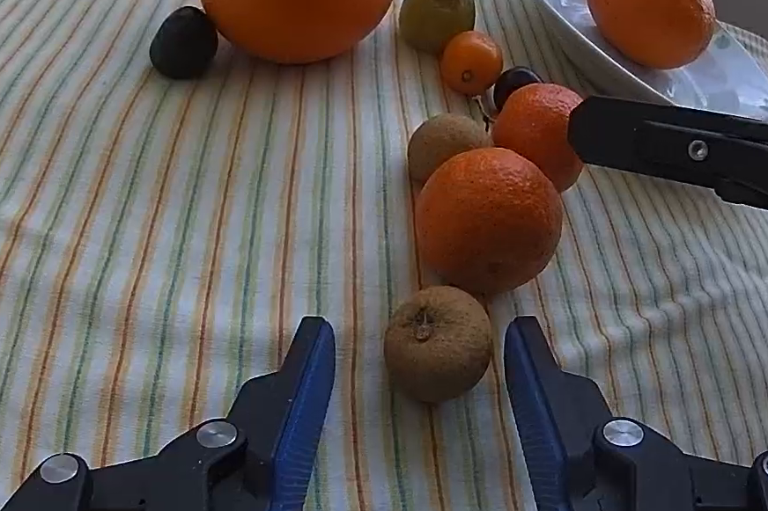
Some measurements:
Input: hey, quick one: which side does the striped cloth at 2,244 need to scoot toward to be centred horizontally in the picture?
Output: Right
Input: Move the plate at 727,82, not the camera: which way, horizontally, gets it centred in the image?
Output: Left
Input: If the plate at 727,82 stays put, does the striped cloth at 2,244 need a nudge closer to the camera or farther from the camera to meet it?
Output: Farther
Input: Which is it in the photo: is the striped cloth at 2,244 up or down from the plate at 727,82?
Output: Down
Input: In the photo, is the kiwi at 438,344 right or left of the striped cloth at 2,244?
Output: Right
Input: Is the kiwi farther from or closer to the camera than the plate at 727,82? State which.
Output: Closer
